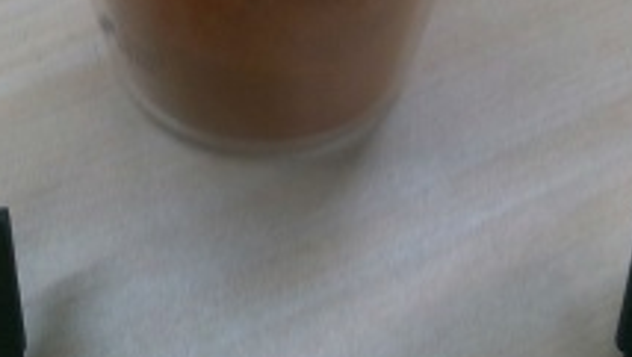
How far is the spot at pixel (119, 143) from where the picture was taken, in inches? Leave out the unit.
6.0

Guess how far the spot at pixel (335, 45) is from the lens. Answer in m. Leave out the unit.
0.122

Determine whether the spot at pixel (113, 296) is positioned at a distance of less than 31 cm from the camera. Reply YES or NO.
YES

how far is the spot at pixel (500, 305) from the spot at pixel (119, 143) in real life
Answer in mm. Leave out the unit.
96

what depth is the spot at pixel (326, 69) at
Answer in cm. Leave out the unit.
12.8

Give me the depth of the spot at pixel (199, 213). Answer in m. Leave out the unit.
0.147

